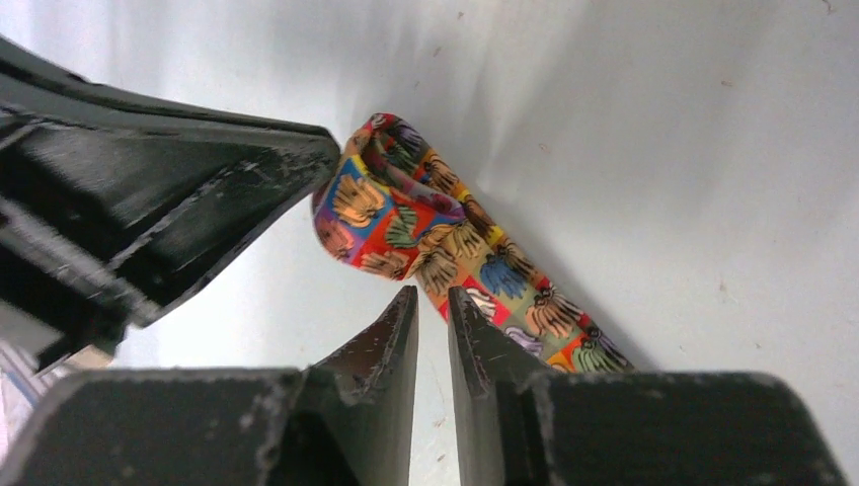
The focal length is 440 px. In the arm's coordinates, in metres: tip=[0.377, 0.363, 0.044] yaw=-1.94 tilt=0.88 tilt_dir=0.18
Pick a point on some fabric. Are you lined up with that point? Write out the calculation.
Fabric: at (403, 225)
Going straight down, the gripper lands at: (462, 281)
Gap right in the picture ≈ -0.011 m
Gap up in the picture ≈ 0.024 m
Picture right, in the arm's axes = (cos(yaw), sin(yaw)) = (cos(-1.94), sin(-1.94)) = (-0.361, -0.933)
Picture up, in the arm's axes = (-sin(yaw), cos(yaw)) = (0.933, -0.361)
Move = gap right × picture right + gap up × picture up = -0.011 × (-0.361, -0.933) + 0.024 × (0.933, -0.361) = (0.026, 0.002) m
Target = tip + move = (0.377, 0.363) + (0.026, 0.002) = (0.403, 0.365) m
Length of the move = √(0.026² + 0.002²) = 0.026 m
Lined up (within 0.02 m)? 0.026 ≥ 0.02, so no
